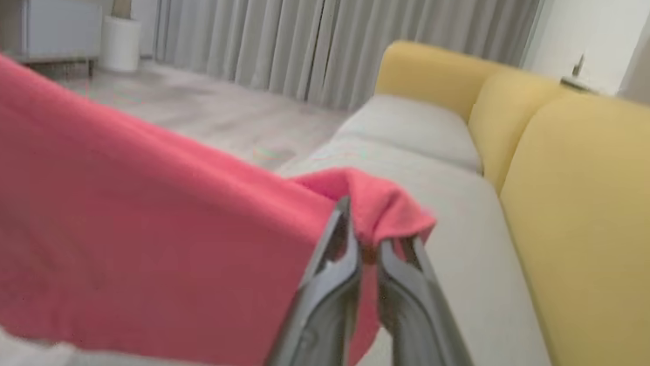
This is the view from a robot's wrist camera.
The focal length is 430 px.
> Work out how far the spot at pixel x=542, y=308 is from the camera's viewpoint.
Around 0.723 m
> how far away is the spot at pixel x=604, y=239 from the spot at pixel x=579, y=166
Around 0.224 m
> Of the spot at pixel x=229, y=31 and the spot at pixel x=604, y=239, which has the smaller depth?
The spot at pixel x=604, y=239
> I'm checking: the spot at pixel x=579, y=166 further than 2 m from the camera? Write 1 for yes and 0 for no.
0
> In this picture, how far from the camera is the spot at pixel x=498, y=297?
Around 0.647 m
